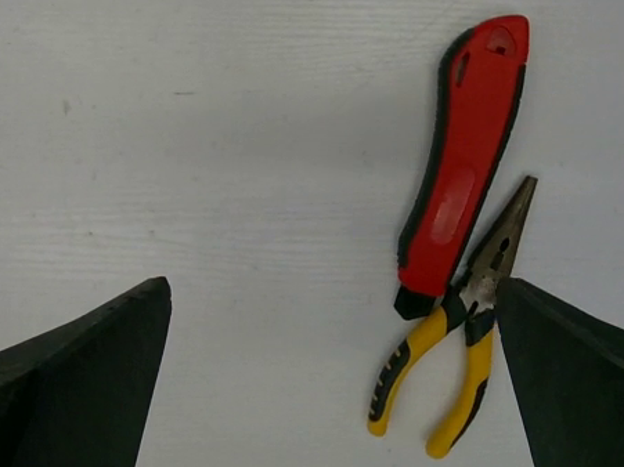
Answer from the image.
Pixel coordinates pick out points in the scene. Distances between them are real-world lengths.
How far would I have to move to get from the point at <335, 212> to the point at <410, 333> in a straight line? 3.1 in
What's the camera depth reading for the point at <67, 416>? 3.8 in
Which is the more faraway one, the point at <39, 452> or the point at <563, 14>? the point at <563, 14>
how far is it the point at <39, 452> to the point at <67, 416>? 0.3 in
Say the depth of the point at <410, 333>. 11.7 in
